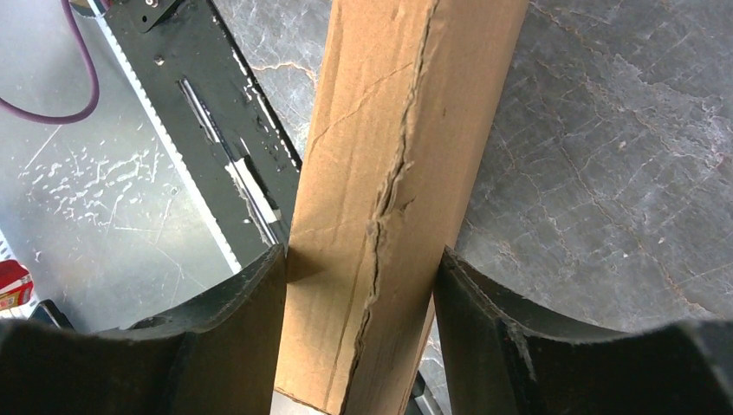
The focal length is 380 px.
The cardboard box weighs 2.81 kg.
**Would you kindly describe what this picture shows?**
A gripper with two black fingers is around a long, worn cardboard box above a cracked grey floor, with a metallic surface and a purple cable on the left.

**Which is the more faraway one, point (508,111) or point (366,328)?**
Point (508,111)

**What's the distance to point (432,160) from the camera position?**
12.8 cm

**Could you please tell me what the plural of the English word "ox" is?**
Oxen

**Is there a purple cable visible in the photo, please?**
Yes, there is a purple cable at the upper left.

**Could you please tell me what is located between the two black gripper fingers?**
A brown cardboard box

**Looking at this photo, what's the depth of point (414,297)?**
14.1 cm

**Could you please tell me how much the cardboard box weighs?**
2.81 kg

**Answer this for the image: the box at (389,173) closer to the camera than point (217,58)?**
Yes

